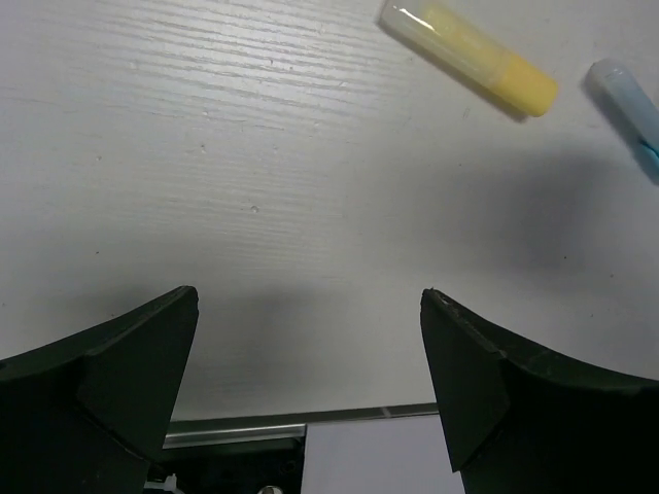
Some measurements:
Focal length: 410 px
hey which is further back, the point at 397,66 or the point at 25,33 Of the pair the point at 397,66 and the point at 25,33, the one farther out is the point at 397,66.
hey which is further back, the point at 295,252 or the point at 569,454 Of the pair the point at 295,252 and the point at 569,454, the one farther out is the point at 295,252.
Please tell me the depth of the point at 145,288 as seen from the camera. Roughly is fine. In camera coordinates, the point at 145,288 has a depth of 0.22 meters.
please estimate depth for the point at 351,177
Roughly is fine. The camera is separated from the point at 351,177 by 0.24 meters.
